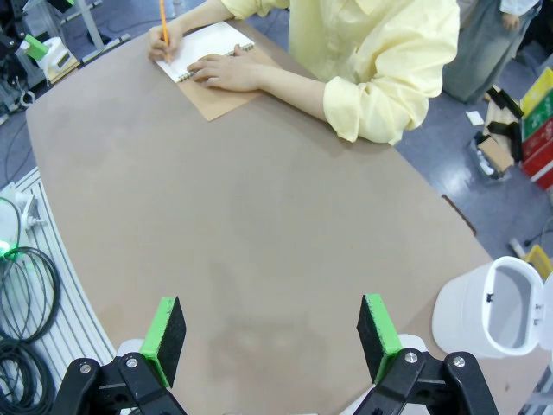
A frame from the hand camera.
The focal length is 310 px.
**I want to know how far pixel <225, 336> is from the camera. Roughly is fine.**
The depth is 42cm.

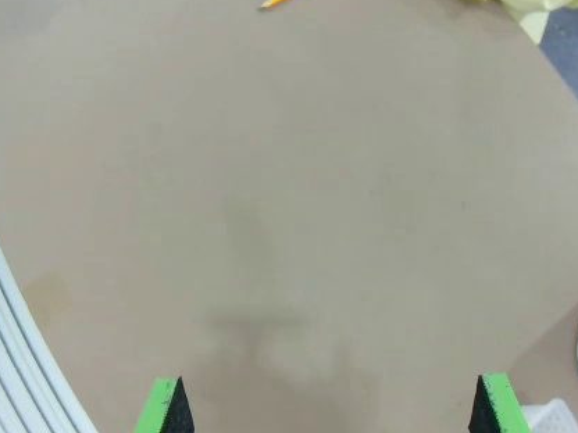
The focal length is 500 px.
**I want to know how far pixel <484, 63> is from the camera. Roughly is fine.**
The depth is 50cm.

